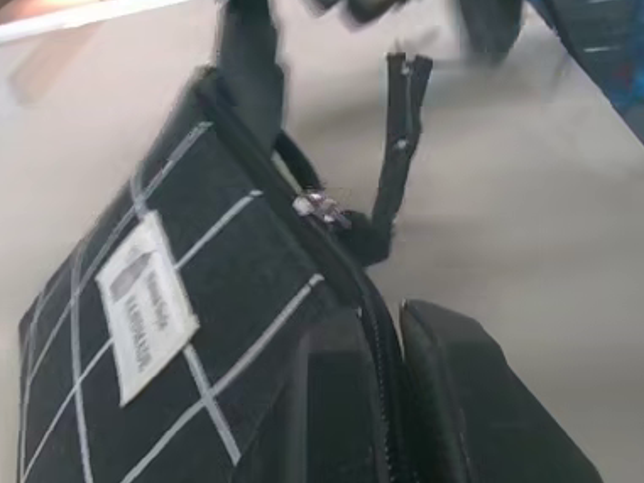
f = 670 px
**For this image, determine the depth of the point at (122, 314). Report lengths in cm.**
Maybe 16.8 centimeters.

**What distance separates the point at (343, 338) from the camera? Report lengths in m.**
The point at (343, 338) sits about 0.079 meters away.

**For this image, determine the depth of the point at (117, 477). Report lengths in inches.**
About 5.4 inches.

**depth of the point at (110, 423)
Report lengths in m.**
About 0.149 meters from the camera.

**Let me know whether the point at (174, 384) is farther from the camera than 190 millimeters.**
Nope.

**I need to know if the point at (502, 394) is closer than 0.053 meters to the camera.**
Nope.

